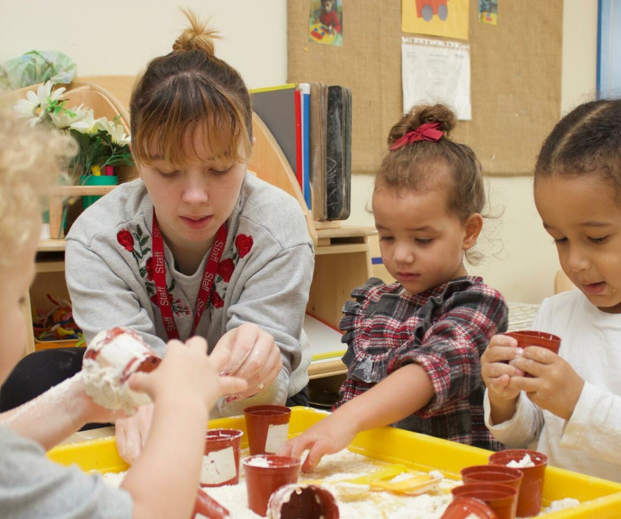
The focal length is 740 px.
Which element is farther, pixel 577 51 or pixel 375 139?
pixel 577 51

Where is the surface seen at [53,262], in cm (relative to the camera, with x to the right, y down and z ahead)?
(-61, 1, 176)

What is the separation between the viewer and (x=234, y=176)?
1.30 metres

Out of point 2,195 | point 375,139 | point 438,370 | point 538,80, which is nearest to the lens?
point 2,195

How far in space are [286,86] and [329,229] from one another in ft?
1.41

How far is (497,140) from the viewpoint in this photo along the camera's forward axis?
350cm

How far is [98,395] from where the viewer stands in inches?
29.0

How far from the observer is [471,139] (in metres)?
3.38

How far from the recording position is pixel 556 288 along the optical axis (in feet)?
10.6

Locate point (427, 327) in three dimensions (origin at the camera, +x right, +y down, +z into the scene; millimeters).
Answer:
(206, 119, 1308)

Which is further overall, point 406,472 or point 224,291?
point 224,291

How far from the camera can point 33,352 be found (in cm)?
150

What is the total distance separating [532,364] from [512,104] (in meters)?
2.82

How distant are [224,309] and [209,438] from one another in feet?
1.62

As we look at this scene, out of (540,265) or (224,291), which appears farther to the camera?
(540,265)

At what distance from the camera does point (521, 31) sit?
3576mm

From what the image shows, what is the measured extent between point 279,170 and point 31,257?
1.55m

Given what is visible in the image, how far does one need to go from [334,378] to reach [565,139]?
4.50 feet

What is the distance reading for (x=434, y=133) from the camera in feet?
4.70

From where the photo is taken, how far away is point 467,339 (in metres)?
1.21

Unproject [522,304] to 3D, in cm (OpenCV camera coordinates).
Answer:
(93, 20, 325)

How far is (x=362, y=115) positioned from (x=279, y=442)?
2.06 meters

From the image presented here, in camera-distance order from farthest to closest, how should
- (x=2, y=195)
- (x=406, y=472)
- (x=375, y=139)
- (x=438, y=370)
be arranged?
(x=375, y=139) > (x=438, y=370) > (x=406, y=472) > (x=2, y=195)
